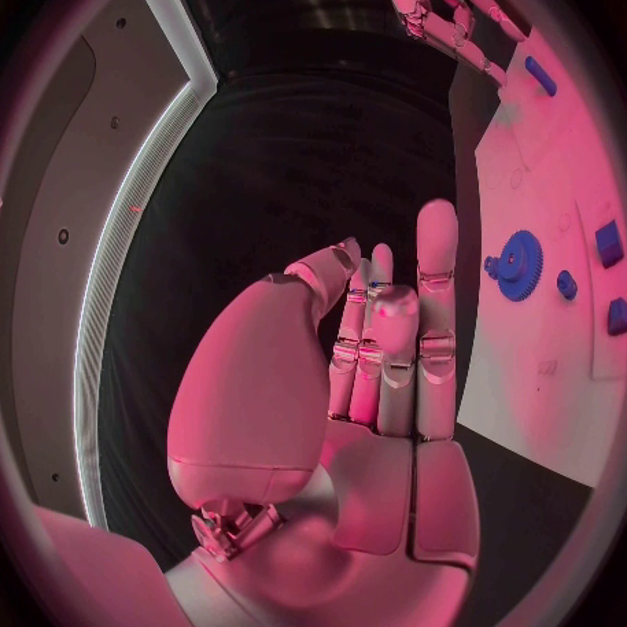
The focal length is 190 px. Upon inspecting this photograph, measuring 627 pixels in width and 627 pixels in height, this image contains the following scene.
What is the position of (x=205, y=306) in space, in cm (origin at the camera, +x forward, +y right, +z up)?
(66.2, -42.4, 2.1)

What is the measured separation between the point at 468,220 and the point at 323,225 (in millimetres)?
453

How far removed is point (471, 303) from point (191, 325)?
2.801 feet

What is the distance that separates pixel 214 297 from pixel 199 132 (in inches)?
36.90

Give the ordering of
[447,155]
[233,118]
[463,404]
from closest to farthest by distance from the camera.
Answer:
[463,404]
[447,155]
[233,118]

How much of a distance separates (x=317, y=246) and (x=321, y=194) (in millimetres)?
170

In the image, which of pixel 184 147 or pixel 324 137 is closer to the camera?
pixel 324 137

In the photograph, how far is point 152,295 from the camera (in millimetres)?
727

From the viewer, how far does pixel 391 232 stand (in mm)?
568

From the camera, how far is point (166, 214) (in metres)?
0.773

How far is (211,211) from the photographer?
2.328 ft

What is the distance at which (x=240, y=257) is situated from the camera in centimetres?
65.4

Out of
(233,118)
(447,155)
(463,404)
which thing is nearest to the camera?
(463,404)

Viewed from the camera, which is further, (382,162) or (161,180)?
(161,180)

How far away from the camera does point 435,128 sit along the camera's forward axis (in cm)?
58.4

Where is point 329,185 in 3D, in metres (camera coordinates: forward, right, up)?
(0.625, 0.060, 0.374)

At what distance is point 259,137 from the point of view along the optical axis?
72.0cm

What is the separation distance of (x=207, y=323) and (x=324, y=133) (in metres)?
0.786

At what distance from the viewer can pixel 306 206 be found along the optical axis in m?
0.631

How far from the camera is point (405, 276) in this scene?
1.787ft

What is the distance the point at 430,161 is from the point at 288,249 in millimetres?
641

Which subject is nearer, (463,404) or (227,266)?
(463,404)

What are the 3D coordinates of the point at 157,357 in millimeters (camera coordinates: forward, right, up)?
(688, -732, -167)
